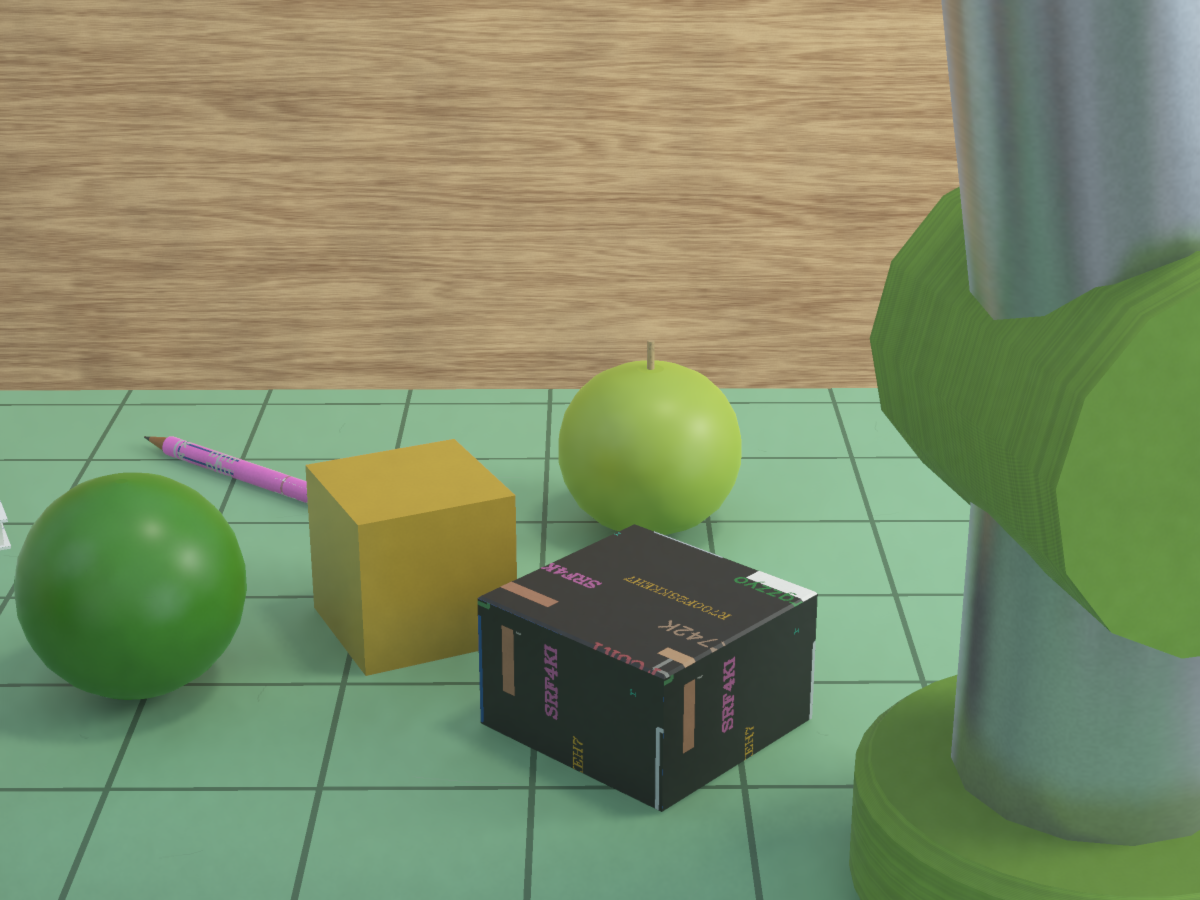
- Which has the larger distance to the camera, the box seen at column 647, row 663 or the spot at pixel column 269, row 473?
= spot at pixel column 269, row 473
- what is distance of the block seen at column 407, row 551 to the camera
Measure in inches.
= 23.5
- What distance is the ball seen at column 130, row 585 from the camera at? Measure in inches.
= 21.9
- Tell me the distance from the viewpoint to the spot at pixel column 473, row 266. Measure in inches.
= 44.2
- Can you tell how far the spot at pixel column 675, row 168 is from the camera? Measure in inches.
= 43.4
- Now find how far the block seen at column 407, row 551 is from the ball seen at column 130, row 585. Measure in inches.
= 3.3
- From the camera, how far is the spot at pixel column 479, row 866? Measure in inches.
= 20.2
